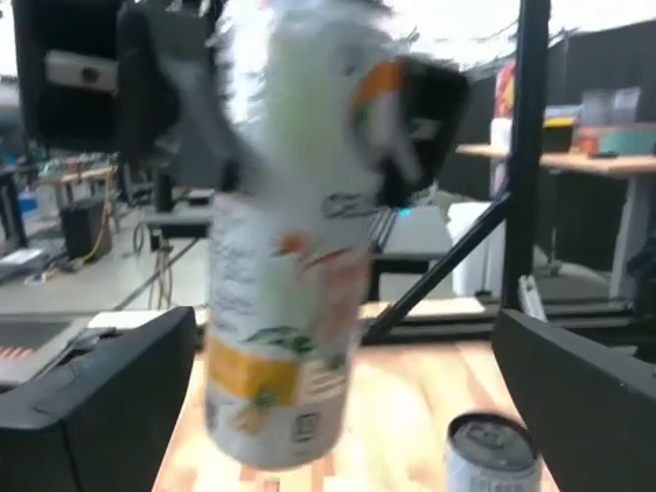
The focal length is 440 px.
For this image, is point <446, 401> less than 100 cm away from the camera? yes
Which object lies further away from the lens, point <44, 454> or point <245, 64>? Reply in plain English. Point <245, 64> is more distant.
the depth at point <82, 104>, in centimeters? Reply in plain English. Roughly 16.7 cm.
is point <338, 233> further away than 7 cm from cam yes
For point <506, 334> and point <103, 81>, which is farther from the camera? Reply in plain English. Point <103, 81>, I'd say.
